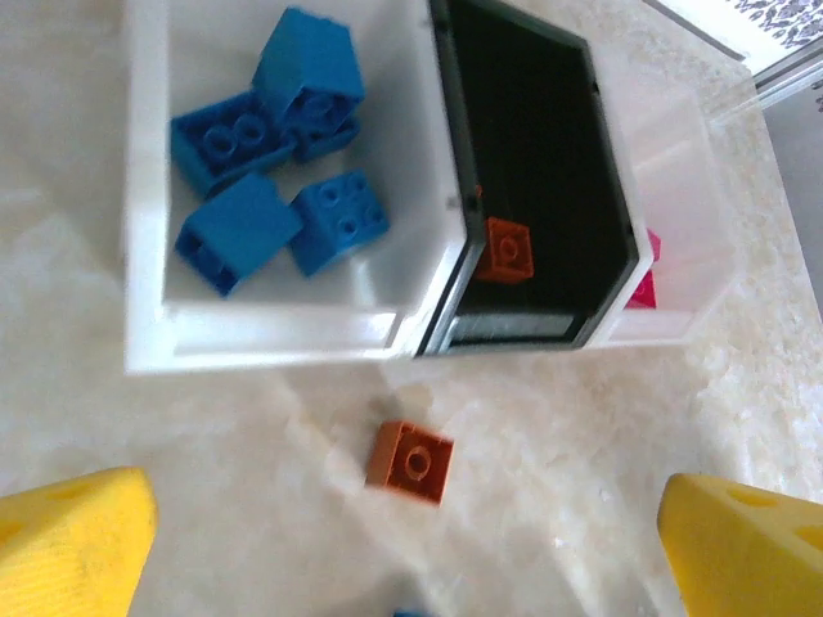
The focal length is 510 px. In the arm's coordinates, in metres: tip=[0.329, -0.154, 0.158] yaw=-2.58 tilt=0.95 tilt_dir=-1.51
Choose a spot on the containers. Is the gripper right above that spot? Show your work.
Containers: pixel (278, 333)
Going straight down, the gripper lands at: (214, 491)
Gap right in the picture ≈ 0.007 m
Gap up in the picture ≈ 0.058 m
Picture right, in the arm's axes = (cos(yaw), sin(yaw)) = (cos(-2.58), sin(-2.58)) = (-0.846, -0.533)
Picture up, in the arm's axes = (-sin(yaw), cos(yaw)) = (0.533, -0.846)
Move = gap right × picture right + gap up × picture up = 0.007 × (-0.846, -0.533) + 0.058 × (0.533, -0.846) = (0.025, -0.053) m
Target = tip + move = (0.329, -0.154) + (0.025, -0.053) = (0.354, -0.207) m
Length of the move = √(0.025² + (-0.053)²) = 0.059 m
Lined up (within 0.02 m)? 0.059 ≥ 0.02, so no
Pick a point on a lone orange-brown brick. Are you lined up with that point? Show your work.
Lone orange-brown brick: pixel (409, 459)
Going straight down, the gripper lands at: (214, 491)
Gap right in the picture ≈ 0.083 m
Gap up in the picture ≈ 0.015 m
Picture right, in the arm's axes = (cos(yaw), sin(yaw)) = (cos(-2.58), sin(-2.58)) = (-0.846, -0.533)
Picture up, in the arm's axes = (-sin(yaw), cos(yaw)) = (0.533, -0.846)
Move = gap right × picture right + gap up × picture up = 0.083 × (-0.846, -0.533) + 0.015 × (0.533, -0.846) = (-0.062, -0.057) m
Target = tip + move = (0.329, -0.154) + (-0.062, -0.057) = (0.267, -0.211) m
Length of the move = √((-0.062)² + (-0.057)²) = 0.084 m
Lined up (within 0.02 m)? 0.084 ≥ 0.02, so no
